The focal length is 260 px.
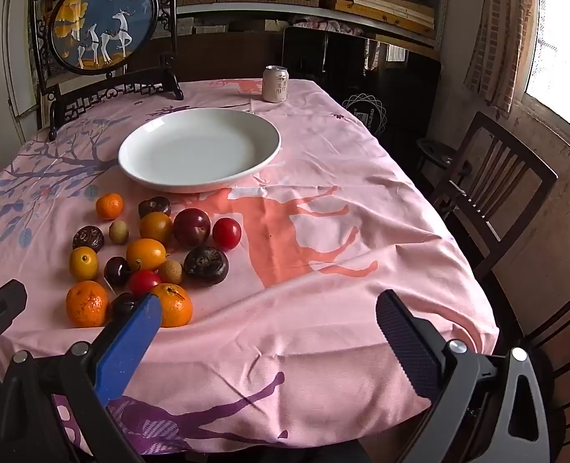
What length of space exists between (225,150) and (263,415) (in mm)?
364

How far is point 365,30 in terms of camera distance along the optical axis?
3.703 ft

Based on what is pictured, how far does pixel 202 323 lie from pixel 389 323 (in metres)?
0.140

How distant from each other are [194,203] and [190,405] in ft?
0.761

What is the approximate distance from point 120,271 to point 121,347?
17.0cm

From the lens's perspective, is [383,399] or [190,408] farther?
[383,399]

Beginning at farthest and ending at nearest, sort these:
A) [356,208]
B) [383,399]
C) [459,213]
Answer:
[459,213], [356,208], [383,399]

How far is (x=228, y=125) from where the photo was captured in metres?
0.439

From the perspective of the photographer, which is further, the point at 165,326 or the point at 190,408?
the point at 165,326

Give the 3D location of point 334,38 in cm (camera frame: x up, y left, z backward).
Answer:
(95.7, -26.6, -100.7)

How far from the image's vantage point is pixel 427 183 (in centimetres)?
140.0

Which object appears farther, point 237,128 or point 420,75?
point 420,75

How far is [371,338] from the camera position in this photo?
19.8 cm

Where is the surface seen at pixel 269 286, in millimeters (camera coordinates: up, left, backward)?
(-52, 14, -239)

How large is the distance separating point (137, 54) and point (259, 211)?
1.966 ft

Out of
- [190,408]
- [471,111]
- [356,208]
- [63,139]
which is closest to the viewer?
[190,408]

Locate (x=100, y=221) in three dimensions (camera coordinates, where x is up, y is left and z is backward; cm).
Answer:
(1.0, 23.3, -26.6)

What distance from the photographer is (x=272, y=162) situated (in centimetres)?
37.9

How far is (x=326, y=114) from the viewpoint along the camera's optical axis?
531mm

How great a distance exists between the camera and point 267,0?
906 mm

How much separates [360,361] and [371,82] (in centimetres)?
140.3

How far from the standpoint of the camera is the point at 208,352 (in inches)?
6.93

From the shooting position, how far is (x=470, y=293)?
0.232 meters
